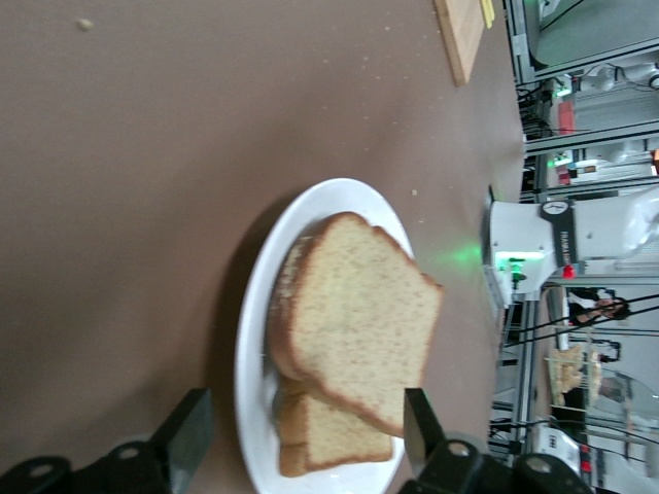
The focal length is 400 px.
The plate at (250, 355) lies to the gripper's left.
To be level with the darker slice at (332, 442), the gripper must still advance 7.2 centimeters.
The horizontal and vertical correction to target the darker slice at (332, 442) is 1.0 centimeters to the right and 6.0 centimeters down.
The approach depth from the fingertips to the plate at (250, 355) is about 4.1 centimeters.
